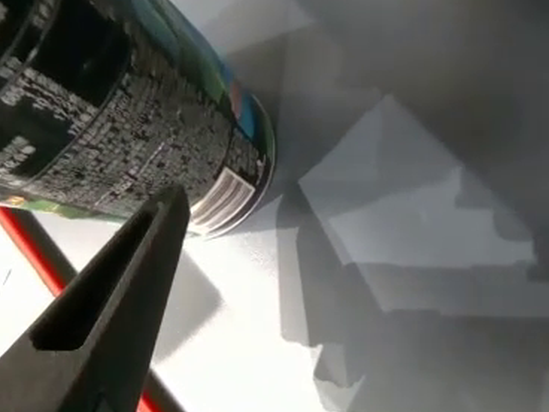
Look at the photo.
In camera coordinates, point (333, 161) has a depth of 204 mm.
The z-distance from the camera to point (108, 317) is 85 mm.
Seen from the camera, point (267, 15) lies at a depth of 225 mm.
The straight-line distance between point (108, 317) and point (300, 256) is 119 mm.
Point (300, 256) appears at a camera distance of 198 mm.
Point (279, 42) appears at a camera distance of 221 mm.
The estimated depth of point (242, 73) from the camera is 221 mm.
